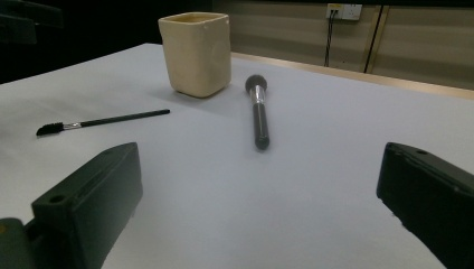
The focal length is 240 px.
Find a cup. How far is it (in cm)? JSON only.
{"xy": [195, 30], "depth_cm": 31.2}
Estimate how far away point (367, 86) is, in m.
0.385
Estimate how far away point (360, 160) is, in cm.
24.2
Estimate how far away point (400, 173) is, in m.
0.075
